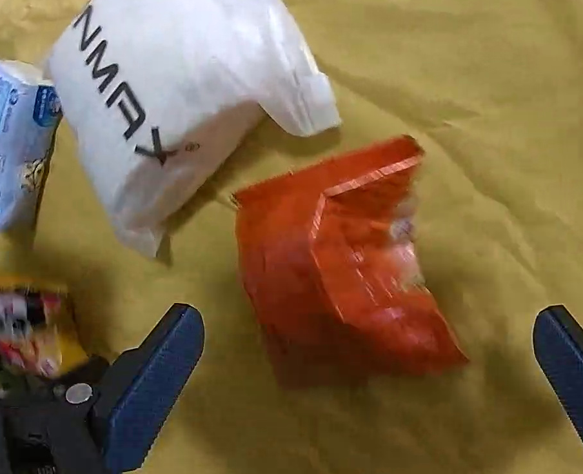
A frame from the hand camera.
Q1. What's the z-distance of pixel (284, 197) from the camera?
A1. 130 mm

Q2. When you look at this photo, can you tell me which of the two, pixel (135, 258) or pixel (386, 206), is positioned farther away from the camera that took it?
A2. Pixel (135, 258)

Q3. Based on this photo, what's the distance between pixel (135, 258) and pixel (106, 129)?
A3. 76 mm

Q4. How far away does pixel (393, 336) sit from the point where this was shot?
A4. 120 mm

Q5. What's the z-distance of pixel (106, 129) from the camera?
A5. 129 mm

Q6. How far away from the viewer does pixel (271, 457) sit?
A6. 173 mm

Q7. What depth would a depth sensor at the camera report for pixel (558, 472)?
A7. 129 mm

